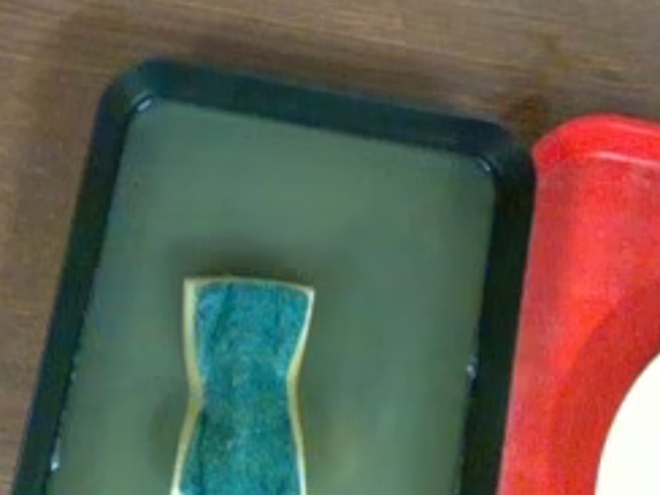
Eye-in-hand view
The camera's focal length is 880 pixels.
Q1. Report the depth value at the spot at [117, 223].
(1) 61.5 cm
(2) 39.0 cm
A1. 2

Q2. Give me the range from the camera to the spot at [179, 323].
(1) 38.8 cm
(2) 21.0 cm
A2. 1

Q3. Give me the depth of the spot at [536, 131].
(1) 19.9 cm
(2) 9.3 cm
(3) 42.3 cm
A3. 3

